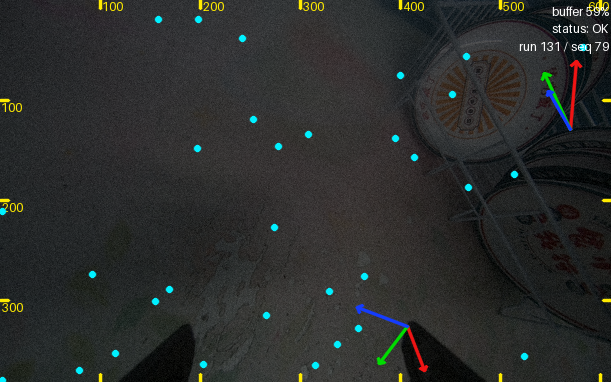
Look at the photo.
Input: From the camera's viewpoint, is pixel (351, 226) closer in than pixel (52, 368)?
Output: No.
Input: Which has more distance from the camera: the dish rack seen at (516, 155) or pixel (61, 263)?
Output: The dish rack seen at (516, 155).
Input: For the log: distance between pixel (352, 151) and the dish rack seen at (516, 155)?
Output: Approx. 169 millimetres.
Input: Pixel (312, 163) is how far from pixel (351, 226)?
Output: Approx. 87 millimetres.
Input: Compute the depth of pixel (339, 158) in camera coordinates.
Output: Approx. 283 millimetres.
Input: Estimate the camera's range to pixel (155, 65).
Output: Approx. 219 millimetres.
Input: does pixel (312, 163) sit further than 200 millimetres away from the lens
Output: Yes.
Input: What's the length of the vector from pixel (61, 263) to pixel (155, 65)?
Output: Approx. 187 millimetres.
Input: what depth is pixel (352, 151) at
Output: Approx. 295 millimetres.
